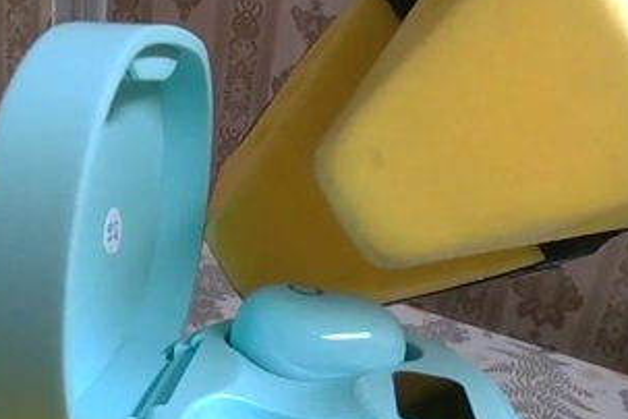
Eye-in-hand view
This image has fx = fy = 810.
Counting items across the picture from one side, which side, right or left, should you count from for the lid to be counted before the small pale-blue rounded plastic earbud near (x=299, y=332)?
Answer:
left
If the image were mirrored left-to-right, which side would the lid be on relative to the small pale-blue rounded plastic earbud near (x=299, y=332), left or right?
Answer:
right
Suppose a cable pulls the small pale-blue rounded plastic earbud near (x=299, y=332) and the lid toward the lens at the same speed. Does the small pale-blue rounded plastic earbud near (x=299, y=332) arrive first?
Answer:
no
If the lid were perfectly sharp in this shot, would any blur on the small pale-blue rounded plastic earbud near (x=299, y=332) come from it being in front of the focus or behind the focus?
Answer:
behind the focus
